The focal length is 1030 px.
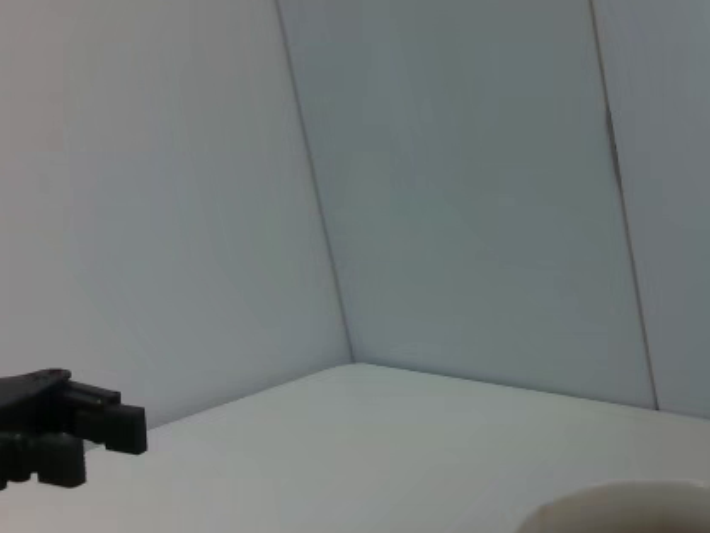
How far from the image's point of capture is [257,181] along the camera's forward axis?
97.9cm

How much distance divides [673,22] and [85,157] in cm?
51.4

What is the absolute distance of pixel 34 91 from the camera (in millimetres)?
874

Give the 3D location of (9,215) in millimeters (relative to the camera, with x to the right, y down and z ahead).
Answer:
(-284, -43, 869)

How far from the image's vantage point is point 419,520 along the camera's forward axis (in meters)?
0.600

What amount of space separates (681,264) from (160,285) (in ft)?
1.567

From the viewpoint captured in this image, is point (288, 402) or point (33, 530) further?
point (288, 402)

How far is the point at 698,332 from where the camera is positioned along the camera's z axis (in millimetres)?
654

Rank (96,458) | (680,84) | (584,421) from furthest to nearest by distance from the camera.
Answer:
(96,458)
(584,421)
(680,84)

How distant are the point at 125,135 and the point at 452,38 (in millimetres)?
312

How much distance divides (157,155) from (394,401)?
305 mm

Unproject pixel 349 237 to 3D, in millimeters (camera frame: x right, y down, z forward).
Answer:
(-5, -27, 975)

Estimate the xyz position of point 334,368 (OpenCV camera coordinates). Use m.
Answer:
(-0.020, 0.101, 1.025)

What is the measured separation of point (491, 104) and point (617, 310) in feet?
0.588

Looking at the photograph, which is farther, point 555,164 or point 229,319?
point 229,319

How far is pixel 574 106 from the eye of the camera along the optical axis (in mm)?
691

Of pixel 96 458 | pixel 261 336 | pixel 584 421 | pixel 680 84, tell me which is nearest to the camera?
pixel 680 84

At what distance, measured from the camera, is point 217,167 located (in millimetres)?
959

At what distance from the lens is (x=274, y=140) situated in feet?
3.237

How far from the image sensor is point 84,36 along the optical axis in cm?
89.3

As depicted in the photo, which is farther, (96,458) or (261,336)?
(261,336)

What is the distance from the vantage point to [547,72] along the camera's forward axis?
2.309 feet

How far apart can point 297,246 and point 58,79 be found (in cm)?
26.6
